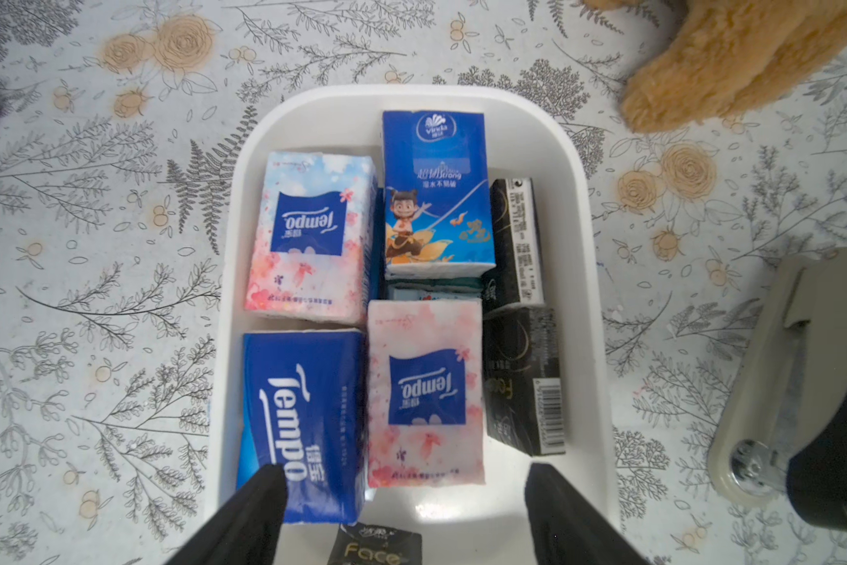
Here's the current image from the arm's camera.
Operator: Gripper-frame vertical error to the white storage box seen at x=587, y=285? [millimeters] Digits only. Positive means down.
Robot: -26
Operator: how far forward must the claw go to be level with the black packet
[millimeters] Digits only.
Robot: 24
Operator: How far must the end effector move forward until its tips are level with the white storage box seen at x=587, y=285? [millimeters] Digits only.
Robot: 70
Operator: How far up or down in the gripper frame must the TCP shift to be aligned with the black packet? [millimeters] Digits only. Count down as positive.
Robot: +83
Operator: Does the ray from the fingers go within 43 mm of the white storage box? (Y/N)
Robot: N
